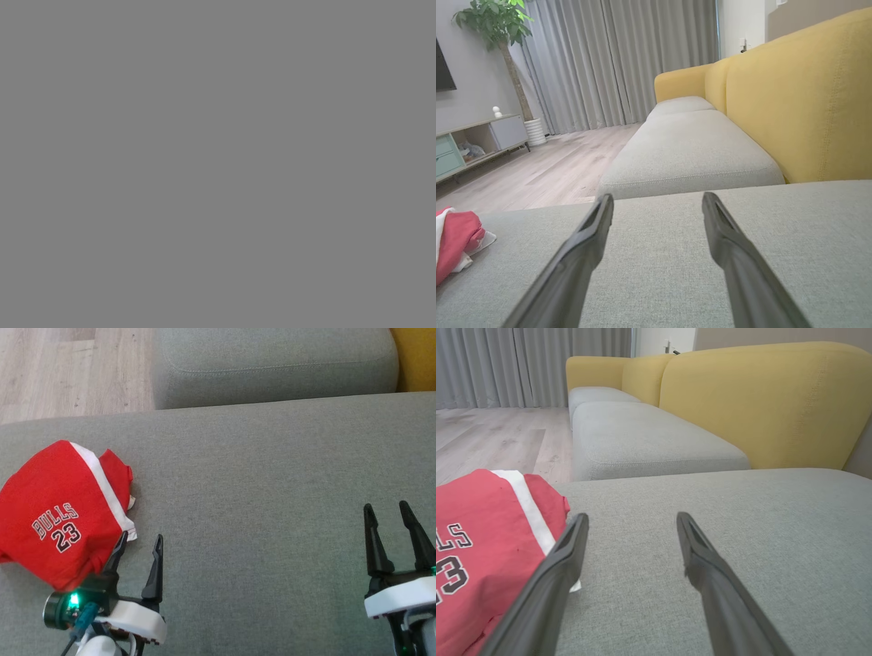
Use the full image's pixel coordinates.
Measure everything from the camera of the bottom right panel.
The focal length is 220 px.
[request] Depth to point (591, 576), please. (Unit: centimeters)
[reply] 20.9 centimeters
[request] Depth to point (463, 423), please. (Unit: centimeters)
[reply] 209.6 centimeters
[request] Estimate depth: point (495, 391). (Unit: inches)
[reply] 112.1 inches
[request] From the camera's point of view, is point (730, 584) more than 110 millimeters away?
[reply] no
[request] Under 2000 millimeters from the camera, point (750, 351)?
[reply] yes
